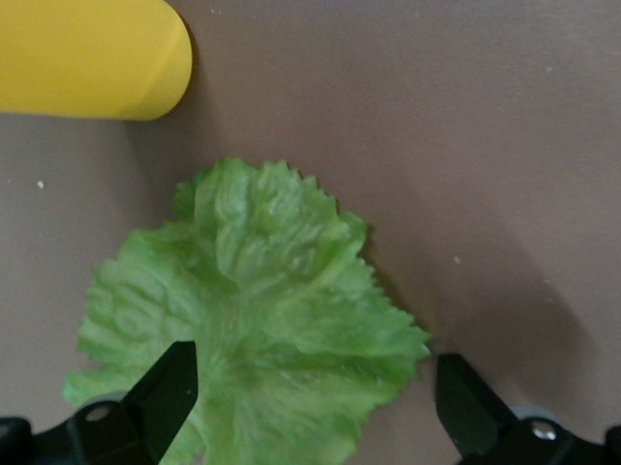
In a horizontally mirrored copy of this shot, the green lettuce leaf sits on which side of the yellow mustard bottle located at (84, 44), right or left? left
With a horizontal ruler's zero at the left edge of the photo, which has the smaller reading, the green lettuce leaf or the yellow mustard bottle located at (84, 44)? the yellow mustard bottle
